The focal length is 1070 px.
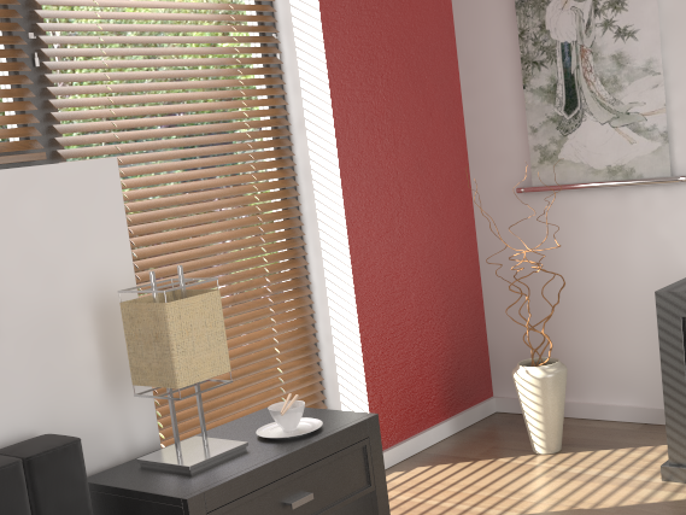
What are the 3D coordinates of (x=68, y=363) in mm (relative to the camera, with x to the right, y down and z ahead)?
(-686, 266, 2711)

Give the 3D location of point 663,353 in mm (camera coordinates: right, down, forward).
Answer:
(996, 299, 3264)

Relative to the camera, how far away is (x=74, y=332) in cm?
273

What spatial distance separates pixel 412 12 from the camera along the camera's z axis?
401 centimetres

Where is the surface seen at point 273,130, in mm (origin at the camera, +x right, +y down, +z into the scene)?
(-238, -434, 3703)

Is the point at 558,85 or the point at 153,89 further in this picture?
the point at 558,85

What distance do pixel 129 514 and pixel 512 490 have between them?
1.36 m

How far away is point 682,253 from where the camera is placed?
3756 millimetres

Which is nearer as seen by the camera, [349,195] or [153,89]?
[153,89]

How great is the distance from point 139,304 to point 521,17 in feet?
6.78

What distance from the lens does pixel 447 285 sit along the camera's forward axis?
415 centimetres

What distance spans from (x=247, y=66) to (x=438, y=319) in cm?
119

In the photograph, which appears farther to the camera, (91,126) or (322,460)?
(91,126)

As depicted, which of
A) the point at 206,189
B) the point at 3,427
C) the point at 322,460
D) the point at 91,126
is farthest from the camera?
the point at 206,189

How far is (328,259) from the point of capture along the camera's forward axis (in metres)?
3.77

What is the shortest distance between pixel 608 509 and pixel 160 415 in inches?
54.3

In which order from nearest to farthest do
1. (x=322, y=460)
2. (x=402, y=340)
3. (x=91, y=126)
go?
(x=322, y=460)
(x=91, y=126)
(x=402, y=340)

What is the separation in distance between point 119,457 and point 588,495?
56.7 inches

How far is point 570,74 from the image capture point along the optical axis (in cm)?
391

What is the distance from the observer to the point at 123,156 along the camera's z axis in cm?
323

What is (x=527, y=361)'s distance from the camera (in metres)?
3.80

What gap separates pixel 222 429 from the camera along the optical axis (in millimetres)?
2980

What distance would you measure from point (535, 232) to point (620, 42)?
2.59 ft
